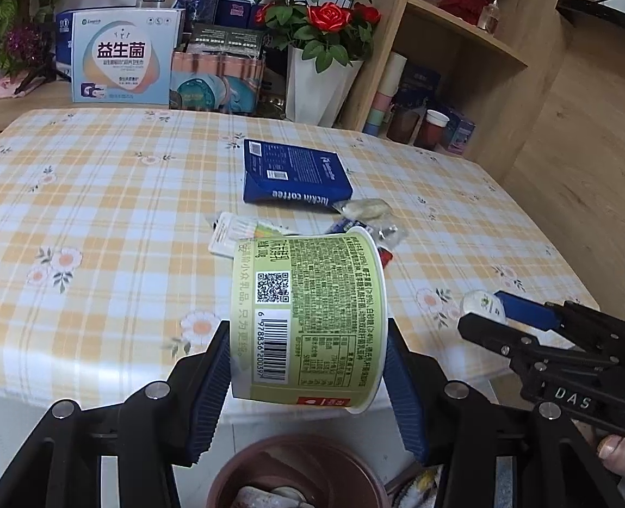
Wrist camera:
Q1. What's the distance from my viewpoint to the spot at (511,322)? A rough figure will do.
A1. 25 cm

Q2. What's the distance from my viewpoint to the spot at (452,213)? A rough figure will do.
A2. 59 cm

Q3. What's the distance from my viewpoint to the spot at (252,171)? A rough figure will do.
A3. 42 cm

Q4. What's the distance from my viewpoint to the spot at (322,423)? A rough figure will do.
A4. 73 cm

